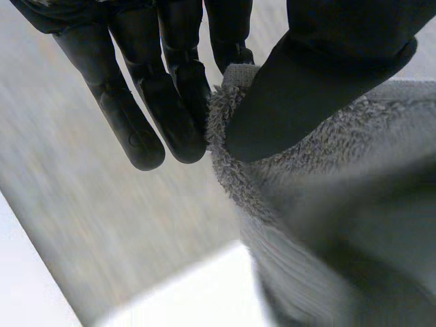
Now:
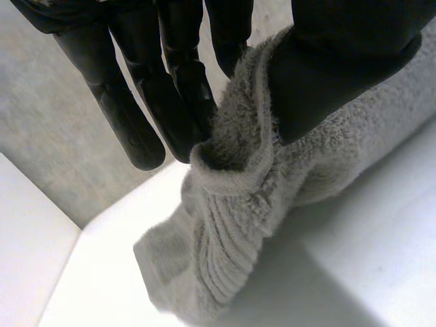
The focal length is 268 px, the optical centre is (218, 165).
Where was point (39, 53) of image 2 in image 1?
[87, 138]
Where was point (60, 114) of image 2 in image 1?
[93, 198]
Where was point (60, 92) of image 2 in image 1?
[98, 177]
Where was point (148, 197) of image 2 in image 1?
[169, 309]
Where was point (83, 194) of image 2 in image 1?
[97, 287]
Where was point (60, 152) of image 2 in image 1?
[84, 238]
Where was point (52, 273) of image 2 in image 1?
out of view
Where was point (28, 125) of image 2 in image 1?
[59, 206]
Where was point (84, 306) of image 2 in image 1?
out of view
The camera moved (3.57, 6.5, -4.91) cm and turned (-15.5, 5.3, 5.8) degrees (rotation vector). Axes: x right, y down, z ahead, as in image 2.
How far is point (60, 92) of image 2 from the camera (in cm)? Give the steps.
In image 1: (98, 177)
Lens distortion: small
Corrected for the turn = (98, 177) rotated by (15.5, -5.3, -5.8) degrees = (62, 117)
Parallax in y = 117 − 92 = 25 px
Pixels from centre = 117 − 165 = -48 px
Depth = (focal length × move down − pixels from centre × move ahead) ÷ parallax = (268 × 6.5 − (-48) × (-4.91)) ÷ 25 = (1742 − 235.68) ÷ 25 = 1506.32 ÷ 25 = 60.3 cm
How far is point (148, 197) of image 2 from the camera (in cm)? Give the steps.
In image 1: (169, 309)
Lens distortion: small
Corrected for the turn = (169, 309) rotated by (15.5, -5.3, -5.8) degrees = (159, 232)
Parallax in y = 232 − 197 = 35 px
Pixels from centre = 232 − 165 = 67 px
Depth = (focal length × move down − pixels from centre × move ahead) ÷ parallax = (268 × 6.5 − 67 × (-4.91)) ÷ 35 = (1742 − (-328.97)) ÷ 35 = 2070.97 ÷ 35 = 59.2 cm
